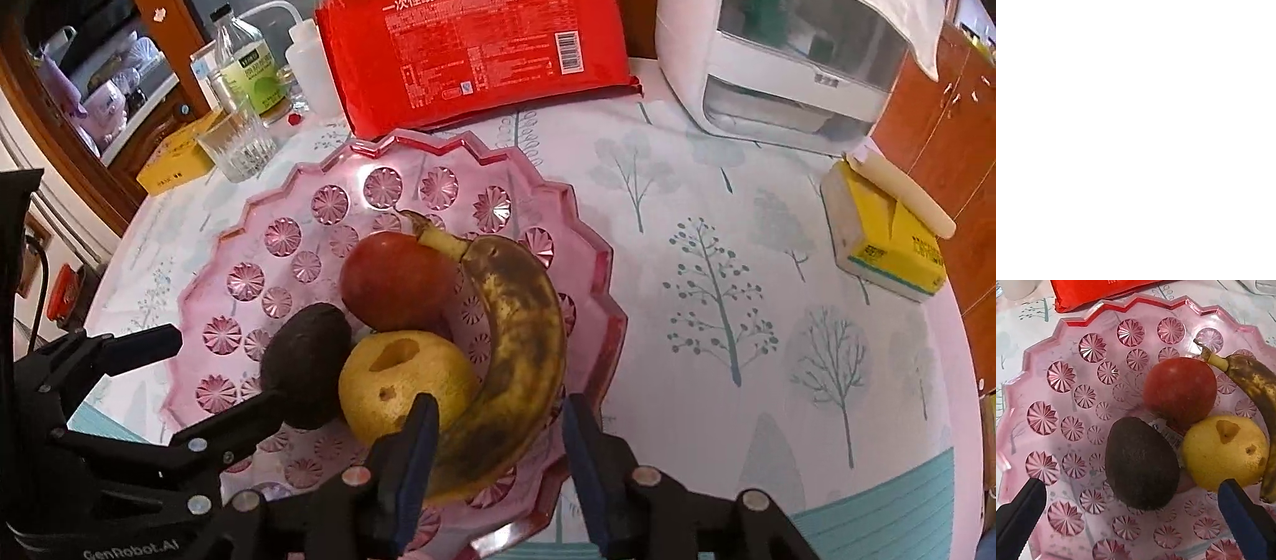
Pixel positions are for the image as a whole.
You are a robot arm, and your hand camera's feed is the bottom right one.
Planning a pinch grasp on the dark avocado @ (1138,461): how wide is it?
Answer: approximately 2.3 in
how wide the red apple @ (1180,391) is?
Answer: approximately 2.4 in
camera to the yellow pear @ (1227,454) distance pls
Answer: approximately 5.9 in
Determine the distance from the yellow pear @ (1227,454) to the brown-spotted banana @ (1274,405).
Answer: approximately 2.6 in
